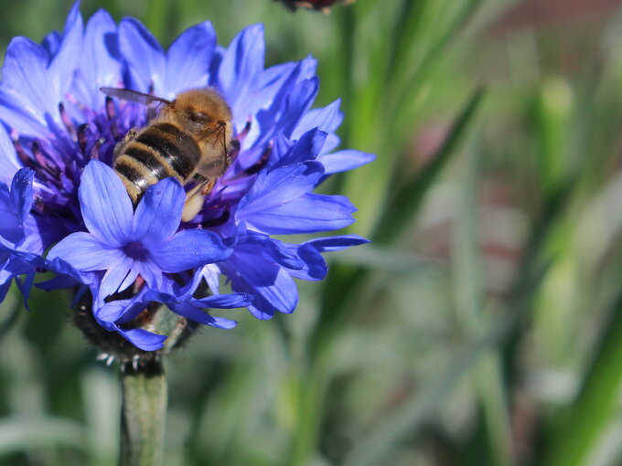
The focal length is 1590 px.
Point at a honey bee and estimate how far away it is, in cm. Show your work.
Position in the image: (176, 144)
Opposite edges: (119, 176), (231, 113)
Apparent size = sqrt((231 - 119)^2 + (176 - 113)^2) = 129 px
Real size ≈ 1.2 cm
Depth = focal length * real size / apparent size = 1590 * 1.2 / 129 = 14.8 cm
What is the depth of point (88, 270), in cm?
13.4
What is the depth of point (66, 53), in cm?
15.3
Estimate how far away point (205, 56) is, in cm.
16.1
